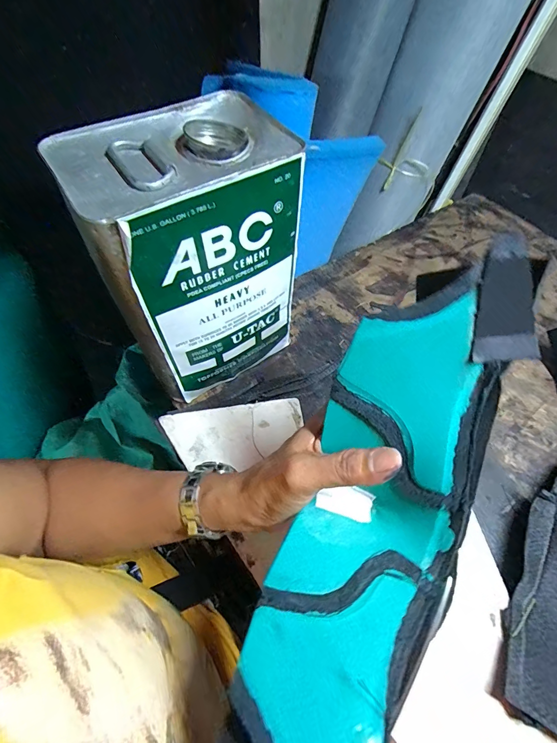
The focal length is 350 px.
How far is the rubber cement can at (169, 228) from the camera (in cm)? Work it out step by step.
Endpoints: (151, 110), (274, 355)
Actual size ≈ 25.5 cm
Size in pixels = sqrt((274 - 151)^2 + (355 - 110)^2) = 274 px
Distance = focal length * actual size / size in pixels = 350 * 25.5 / 274 = 32.6 cm
